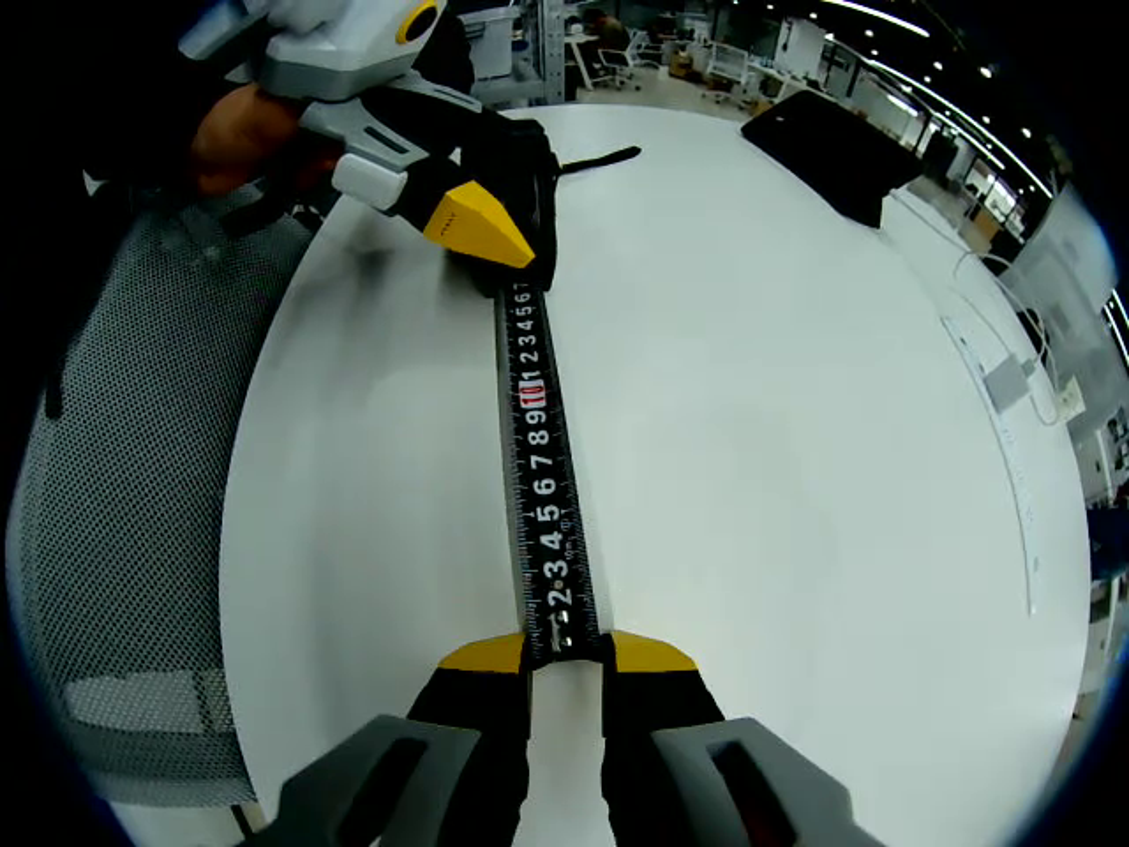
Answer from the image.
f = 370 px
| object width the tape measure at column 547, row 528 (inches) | 0.9 |
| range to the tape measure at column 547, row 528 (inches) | 4.7 |
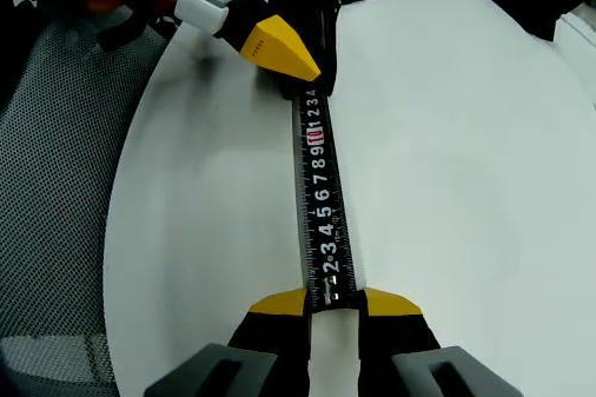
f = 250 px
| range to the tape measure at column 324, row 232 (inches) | 4.6 |
